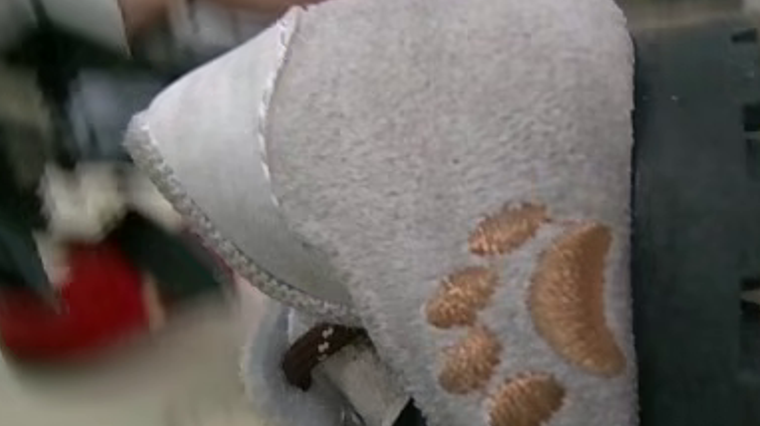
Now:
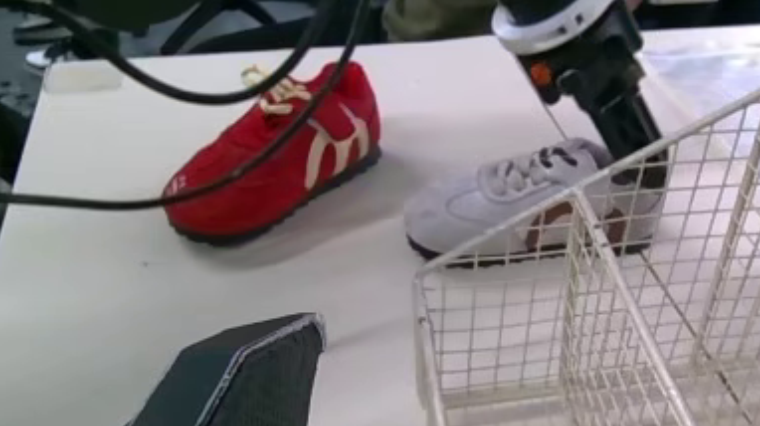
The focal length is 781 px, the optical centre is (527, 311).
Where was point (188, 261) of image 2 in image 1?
[14, 401]
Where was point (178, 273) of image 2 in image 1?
out of view
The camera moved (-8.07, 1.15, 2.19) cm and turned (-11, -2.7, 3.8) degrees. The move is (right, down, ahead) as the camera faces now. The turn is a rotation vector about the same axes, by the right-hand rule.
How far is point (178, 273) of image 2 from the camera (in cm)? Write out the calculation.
Match in image 1: out of view, so can't triangulate
Depth by eye ≈ 43.5 cm
